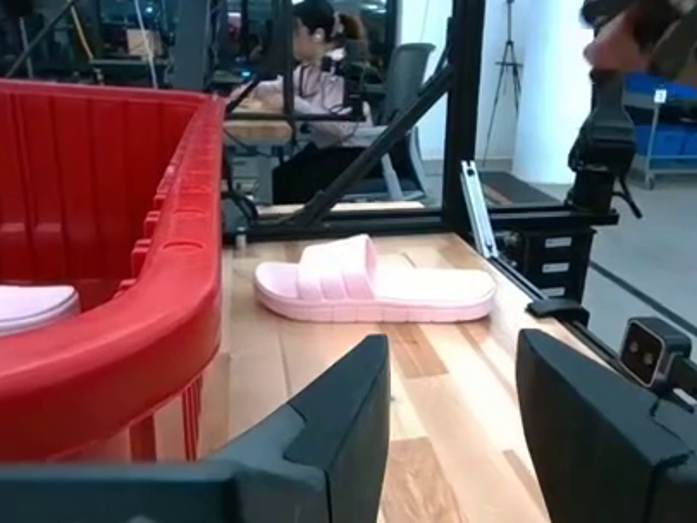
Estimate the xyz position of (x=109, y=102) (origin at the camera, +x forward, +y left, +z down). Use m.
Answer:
(0.579, 0.235, -0.158)

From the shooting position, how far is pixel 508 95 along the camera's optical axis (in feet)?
16.524

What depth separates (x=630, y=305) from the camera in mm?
2879

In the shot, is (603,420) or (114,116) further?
(114,116)

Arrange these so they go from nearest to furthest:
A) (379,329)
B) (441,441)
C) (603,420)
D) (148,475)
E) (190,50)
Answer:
(148,475) → (603,420) → (441,441) → (379,329) → (190,50)

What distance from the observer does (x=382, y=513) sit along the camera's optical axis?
33.3cm

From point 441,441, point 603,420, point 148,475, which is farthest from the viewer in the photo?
point 441,441

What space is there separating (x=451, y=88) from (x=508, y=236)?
0.276 metres

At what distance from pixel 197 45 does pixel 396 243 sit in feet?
1.203

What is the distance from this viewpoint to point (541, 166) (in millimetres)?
4702

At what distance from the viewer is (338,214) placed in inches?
34.69

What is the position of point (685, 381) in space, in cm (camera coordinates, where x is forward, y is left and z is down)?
(40.5, -26.2, 9.3)

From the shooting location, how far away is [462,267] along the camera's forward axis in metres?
0.715

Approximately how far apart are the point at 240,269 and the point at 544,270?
548mm

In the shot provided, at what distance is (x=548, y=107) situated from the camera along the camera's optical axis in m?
4.559

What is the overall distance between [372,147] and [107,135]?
1.171ft

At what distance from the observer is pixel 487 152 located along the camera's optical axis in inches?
206.14

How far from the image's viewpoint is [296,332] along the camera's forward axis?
21.50 inches

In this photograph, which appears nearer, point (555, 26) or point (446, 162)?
point (446, 162)

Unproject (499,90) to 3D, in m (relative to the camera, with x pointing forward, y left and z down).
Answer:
(5.054, -1.411, -1.593)

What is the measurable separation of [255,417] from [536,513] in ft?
0.682

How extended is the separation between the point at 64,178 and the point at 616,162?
0.778 m

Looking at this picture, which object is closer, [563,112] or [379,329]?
[379,329]
